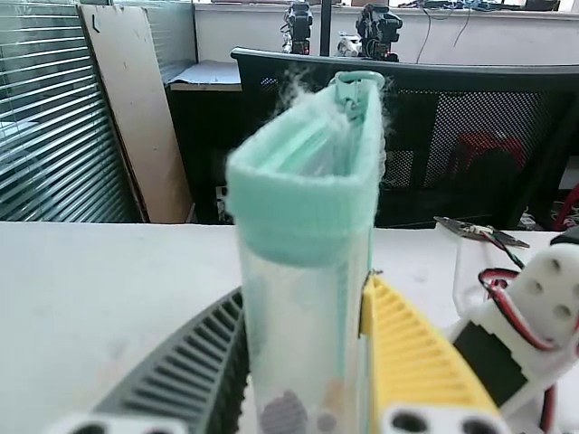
In this photo, of the chair @ (469, 135) and the blinds @ (53, 117), the more distant one is the blinds.
Of point (33, 183) and point (418, 21), the one with the larger depth is point (418, 21).
Of point (190, 97) and point (355, 15), the lower depth value goes to point (190, 97).
The distance from the camera to point (456, 261) is 42.7cm.
